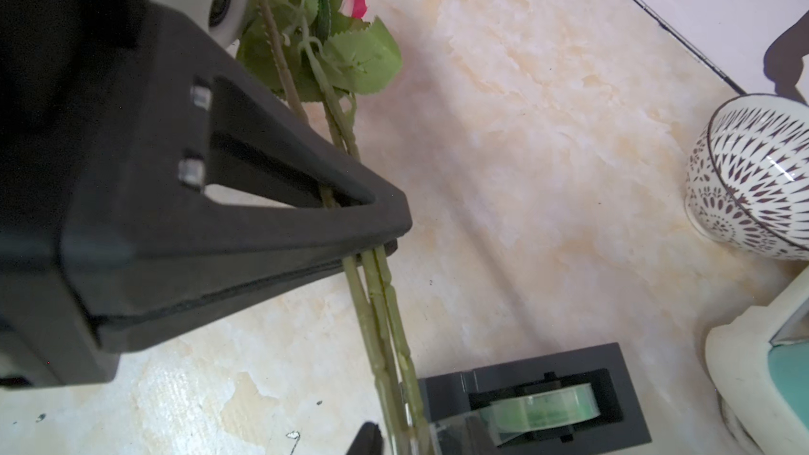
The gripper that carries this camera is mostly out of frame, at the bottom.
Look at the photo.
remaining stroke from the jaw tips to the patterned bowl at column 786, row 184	180 millimetres
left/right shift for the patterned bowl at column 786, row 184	277 millimetres right
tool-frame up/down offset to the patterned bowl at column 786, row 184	24 millimetres up
